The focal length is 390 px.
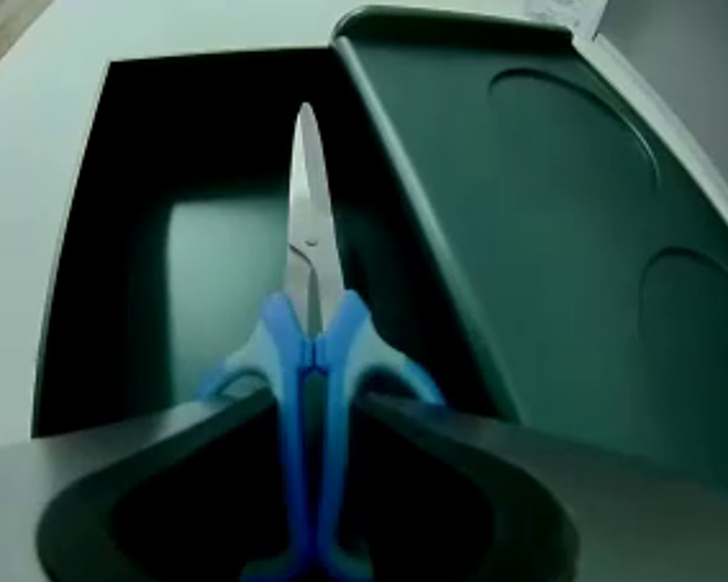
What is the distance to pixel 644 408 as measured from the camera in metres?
0.09

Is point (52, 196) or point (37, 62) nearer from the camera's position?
point (52, 196)

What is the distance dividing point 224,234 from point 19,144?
14.4 cm

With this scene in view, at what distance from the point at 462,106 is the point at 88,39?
11.08 inches

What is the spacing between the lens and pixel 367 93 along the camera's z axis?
0.425 feet

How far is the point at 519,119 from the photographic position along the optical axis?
0.14 metres

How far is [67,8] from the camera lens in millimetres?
219

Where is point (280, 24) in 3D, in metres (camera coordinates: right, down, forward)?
(-0.065, -0.213, 0.258)

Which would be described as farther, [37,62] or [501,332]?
[37,62]

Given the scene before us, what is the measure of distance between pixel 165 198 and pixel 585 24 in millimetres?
488

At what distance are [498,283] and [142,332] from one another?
0.437 feet

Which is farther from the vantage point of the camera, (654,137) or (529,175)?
(654,137)

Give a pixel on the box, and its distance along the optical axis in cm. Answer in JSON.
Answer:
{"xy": [160, 252], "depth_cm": 15.8}

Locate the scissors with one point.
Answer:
(308,385)

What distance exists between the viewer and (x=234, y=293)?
0.16 meters

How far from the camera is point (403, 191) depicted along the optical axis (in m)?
0.11

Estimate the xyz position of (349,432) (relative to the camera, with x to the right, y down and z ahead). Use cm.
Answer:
(-0.3, 3.8, 10.5)

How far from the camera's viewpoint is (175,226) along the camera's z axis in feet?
0.54

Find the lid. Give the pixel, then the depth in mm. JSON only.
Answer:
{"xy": [588, 280], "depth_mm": 110}

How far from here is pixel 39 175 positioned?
0.16m
